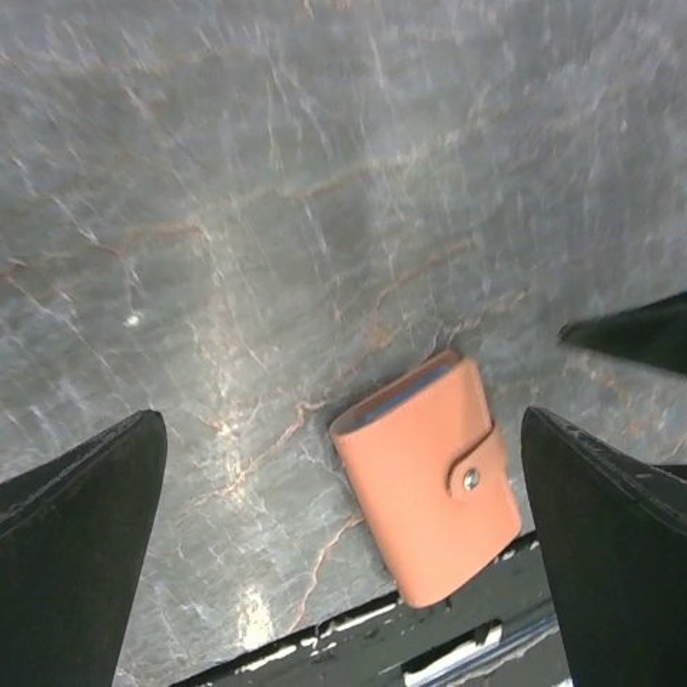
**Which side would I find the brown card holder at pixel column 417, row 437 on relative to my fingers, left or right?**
right

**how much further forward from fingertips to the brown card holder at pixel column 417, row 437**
2.4 in

